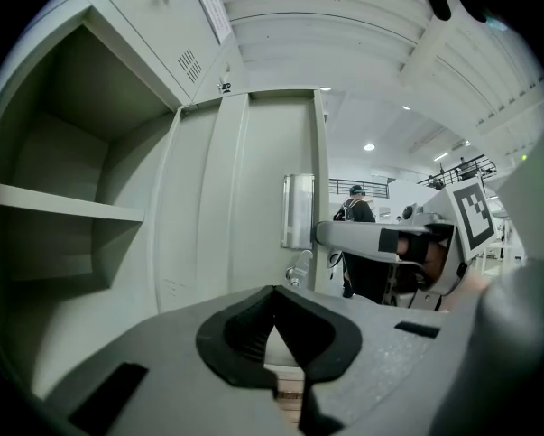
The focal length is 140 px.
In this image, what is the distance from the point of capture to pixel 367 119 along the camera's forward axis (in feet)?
11.985

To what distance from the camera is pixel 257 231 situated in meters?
0.169

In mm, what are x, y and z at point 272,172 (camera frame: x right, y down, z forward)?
(1, -59, 174)

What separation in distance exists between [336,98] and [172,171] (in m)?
5.342

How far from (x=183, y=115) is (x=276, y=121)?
19.3 cm

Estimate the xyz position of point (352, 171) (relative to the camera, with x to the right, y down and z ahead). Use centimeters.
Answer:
(397.0, -228.9, 602.9)

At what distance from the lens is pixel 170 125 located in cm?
21.2

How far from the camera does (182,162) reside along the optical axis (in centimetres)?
19.7

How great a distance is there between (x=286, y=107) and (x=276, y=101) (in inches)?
0.92

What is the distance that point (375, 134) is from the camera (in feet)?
13.582

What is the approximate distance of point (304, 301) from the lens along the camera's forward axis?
78 millimetres

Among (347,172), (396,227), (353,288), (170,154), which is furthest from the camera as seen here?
(347,172)

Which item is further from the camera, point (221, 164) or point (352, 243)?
point (221, 164)

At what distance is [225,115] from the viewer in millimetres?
184

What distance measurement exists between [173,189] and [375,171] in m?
7.805

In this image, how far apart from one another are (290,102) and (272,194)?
161mm

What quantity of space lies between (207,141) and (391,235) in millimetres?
267

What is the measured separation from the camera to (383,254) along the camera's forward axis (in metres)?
0.088

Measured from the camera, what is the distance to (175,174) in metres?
0.196

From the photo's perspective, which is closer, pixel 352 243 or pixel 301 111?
pixel 352 243

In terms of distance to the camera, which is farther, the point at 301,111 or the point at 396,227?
the point at 301,111

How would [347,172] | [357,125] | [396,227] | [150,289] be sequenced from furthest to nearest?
[347,172] → [357,125] → [150,289] → [396,227]

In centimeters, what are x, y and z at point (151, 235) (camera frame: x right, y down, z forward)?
(-18.9, 2.6, 17.1)
